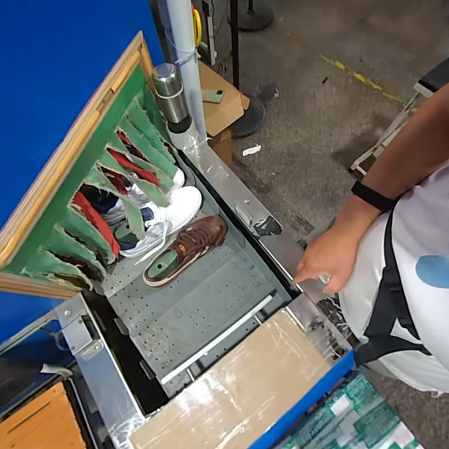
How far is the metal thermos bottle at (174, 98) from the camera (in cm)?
66.5
